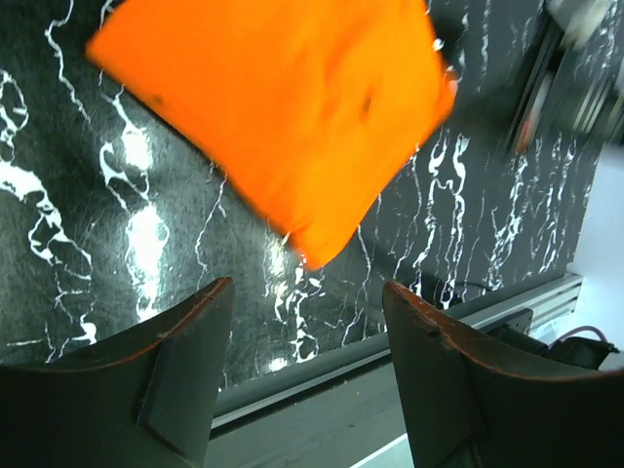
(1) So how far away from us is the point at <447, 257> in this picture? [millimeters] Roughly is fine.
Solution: 447
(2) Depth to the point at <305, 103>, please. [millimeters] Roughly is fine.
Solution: 251
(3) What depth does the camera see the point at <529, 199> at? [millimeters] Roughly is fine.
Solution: 530
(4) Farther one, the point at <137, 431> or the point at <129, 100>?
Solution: point at <129, 100>
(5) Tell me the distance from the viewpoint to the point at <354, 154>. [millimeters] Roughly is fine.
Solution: 289
